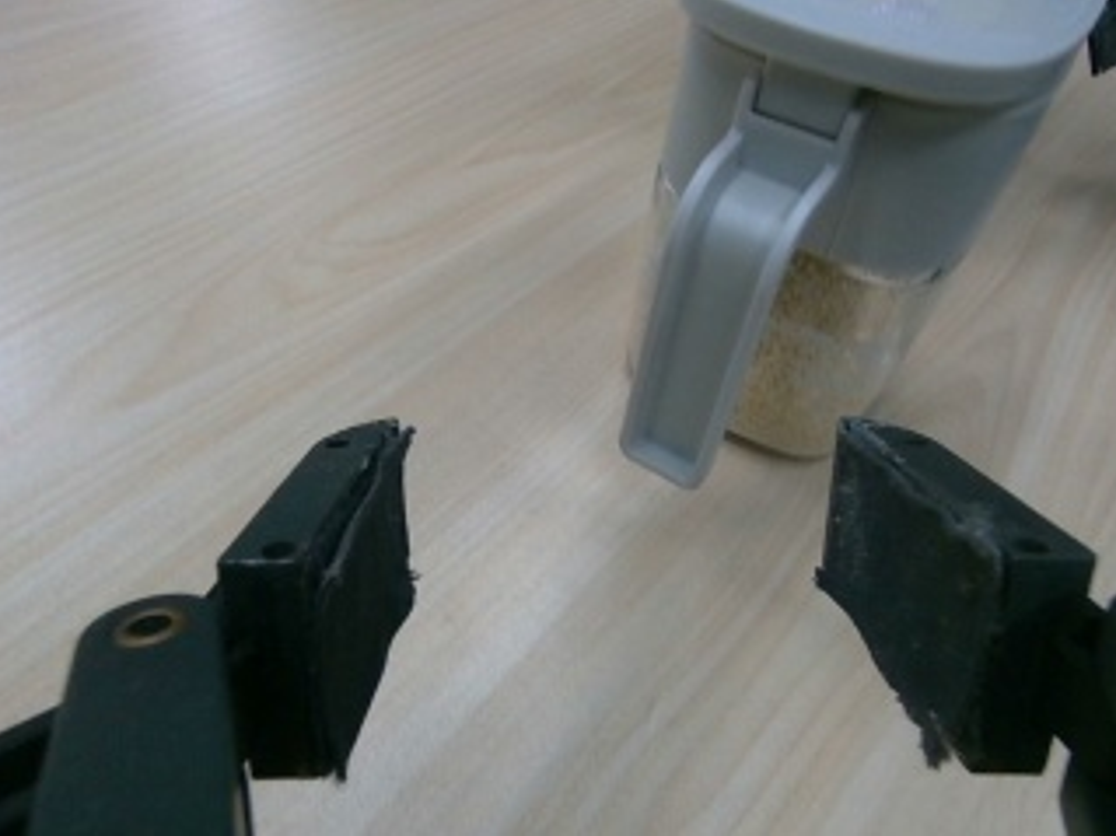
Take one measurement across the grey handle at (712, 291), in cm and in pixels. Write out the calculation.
Real span ≈ 7.7 cm
Edges: (637, 459), (787, 127)
Apparent span = sqrt((787 - 637)^2 + (459 - 127)^2) = 364 px
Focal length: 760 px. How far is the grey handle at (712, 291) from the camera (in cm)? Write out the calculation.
Distance from the camera = focal length * real span / apparent span = 760 * 7.7 / 364 = 16.1 cm
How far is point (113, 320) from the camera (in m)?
0.230
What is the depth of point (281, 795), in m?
0.148
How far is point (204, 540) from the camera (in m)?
0.183
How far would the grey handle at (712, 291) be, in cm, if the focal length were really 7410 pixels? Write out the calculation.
Distance from the camera = focal length * real span / apparent span = 7410 * 7.7 / 364 = 156.8 cm
